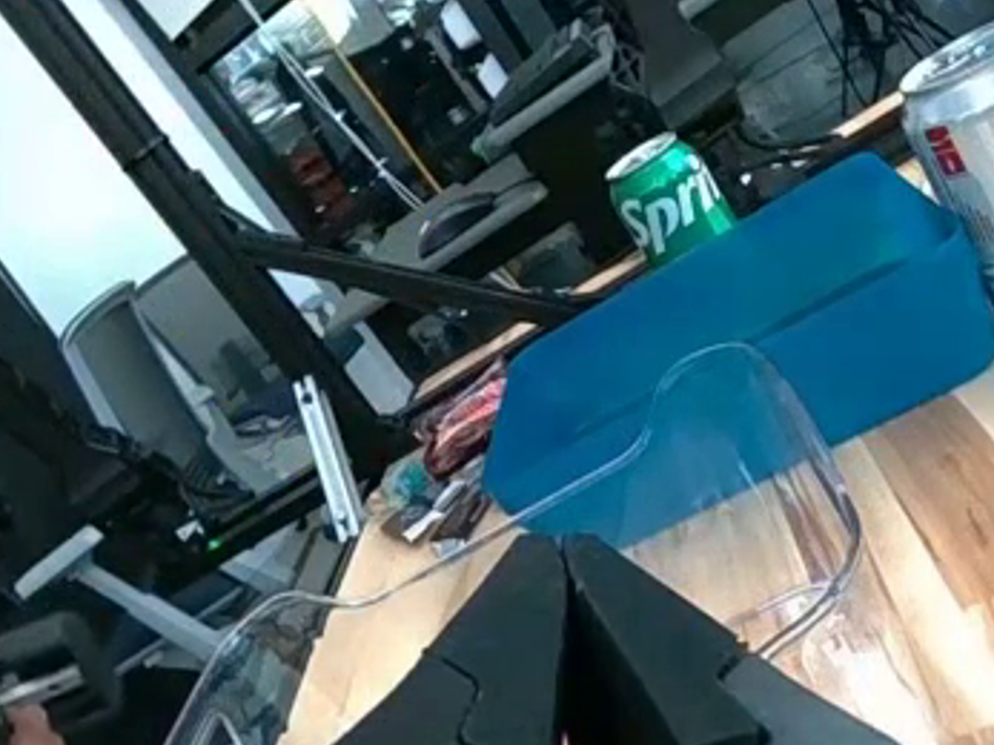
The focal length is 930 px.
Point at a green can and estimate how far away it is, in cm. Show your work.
Location: (674, 210)
Endpoints: (622, 222), (709, 173)
Apparent size = √((709 − 622)² + (222 − 173)²) = 100 px
Real size ≈ 6.4 cm
Distance from the camera = focal length × real size / apparent size = 930 × 6.4 / 100 = 59.5 cm
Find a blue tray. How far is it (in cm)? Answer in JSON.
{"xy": [826, 265], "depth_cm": 56.3}
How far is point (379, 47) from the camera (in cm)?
366.5
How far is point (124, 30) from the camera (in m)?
3.907
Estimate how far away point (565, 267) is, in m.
1.243
